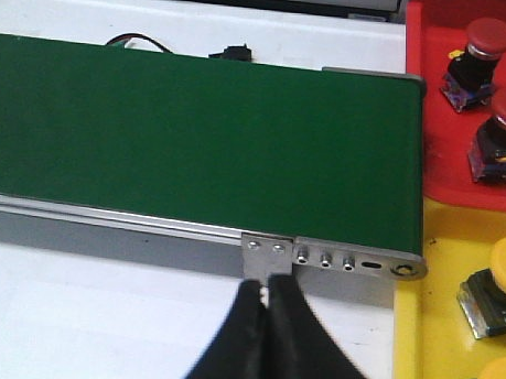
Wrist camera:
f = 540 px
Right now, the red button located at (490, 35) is 37.5 centimeters from the gripper tips.
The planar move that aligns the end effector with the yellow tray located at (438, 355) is 10.9 centimeters to the right and 16.3 centimeters down.
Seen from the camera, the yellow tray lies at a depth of 35.2 centimeters.
